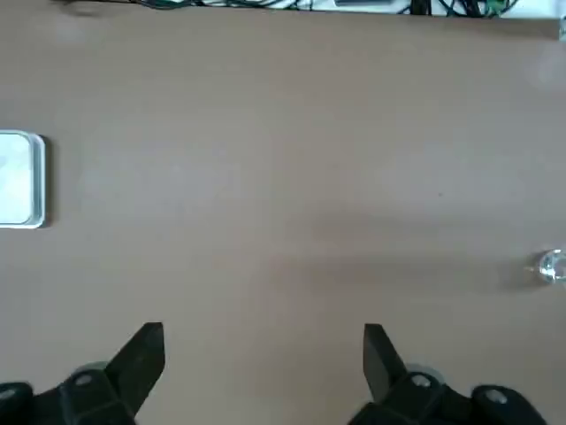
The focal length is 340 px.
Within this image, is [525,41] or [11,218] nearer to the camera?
[11,218]

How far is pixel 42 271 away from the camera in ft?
1.846

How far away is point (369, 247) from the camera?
1.939 ft

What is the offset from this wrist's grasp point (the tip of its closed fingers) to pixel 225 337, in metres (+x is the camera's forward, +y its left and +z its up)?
(0.429, 0.093, -0.155)

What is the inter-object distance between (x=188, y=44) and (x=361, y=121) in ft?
1.024

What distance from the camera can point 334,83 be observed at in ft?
1.886

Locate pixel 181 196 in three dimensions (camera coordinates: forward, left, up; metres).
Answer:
(0.569, 0.170, 0.035)

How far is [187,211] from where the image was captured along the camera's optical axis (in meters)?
0.571

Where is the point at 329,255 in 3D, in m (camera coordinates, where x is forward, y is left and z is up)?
(0.588, -0.077, -0.065)

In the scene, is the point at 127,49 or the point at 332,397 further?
the point at 332,397

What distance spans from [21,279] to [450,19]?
84.2 cm

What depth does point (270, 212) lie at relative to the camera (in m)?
0.579

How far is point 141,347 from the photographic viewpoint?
0.119 meters

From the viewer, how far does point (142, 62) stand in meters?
0.556

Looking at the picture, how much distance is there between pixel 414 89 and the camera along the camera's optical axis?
22.92 inches

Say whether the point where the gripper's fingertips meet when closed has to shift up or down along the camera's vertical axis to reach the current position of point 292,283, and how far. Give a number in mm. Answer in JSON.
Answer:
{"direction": "down", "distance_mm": 63}

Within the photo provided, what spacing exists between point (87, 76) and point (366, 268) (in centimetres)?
56.1

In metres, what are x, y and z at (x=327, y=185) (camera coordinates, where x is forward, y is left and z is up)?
(0.582, -0.073, 0.054)

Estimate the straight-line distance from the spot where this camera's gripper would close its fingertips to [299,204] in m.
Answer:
0.432

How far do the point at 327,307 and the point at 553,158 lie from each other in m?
0.478

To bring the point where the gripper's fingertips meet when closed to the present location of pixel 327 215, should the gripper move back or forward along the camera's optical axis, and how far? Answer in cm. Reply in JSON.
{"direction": "forward", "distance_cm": 42.8}

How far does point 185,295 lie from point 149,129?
281 millimetres

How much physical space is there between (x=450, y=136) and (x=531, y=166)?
0.520 feet

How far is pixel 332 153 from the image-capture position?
58.0 cm
